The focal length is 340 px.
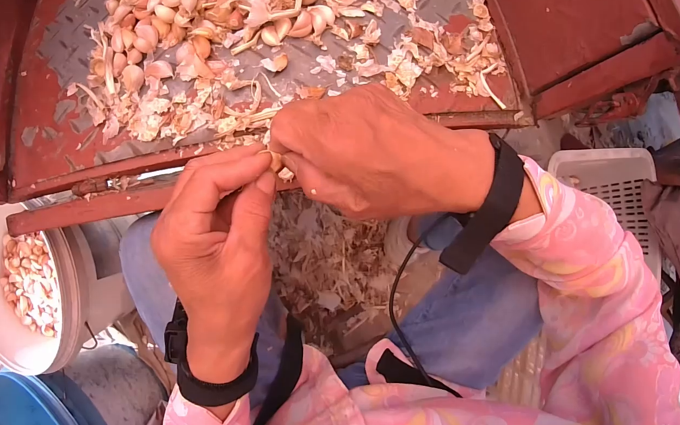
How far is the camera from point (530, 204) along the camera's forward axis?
0.18 m

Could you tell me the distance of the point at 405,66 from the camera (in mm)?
309

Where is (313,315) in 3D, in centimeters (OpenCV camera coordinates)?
(-5.1, 21.2, 66.6)

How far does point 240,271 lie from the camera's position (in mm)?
166

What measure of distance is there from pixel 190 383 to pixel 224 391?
0.076 feet

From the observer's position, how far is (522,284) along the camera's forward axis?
28.2cm

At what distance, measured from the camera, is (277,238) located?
0.66 m

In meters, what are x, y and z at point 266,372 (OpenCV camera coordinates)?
(-0.080, 0.184, 0.347)

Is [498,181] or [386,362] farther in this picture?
[386,362]

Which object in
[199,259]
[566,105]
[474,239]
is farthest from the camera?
[566,105]

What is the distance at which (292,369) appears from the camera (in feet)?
1.22

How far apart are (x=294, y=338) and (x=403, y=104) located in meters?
0.33

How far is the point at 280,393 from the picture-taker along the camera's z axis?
345 millimetres

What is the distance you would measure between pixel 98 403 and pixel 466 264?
0.65 metres

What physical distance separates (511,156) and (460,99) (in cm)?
16.0

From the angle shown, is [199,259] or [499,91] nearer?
[199,259]

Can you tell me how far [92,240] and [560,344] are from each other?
0.64m

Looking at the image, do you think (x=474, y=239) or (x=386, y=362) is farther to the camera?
(x=386, y=362)

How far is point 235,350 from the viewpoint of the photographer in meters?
0.18

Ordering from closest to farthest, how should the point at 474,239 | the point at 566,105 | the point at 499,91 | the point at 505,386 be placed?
the point at 474,239
the point at 566,105
the point at 499,91
the point at 505,386

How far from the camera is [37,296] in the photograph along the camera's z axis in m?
0.43

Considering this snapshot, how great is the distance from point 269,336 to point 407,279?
0.41 m

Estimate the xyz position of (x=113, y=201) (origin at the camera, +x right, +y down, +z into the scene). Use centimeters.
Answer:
(-21.6, -1.2, 27.0)
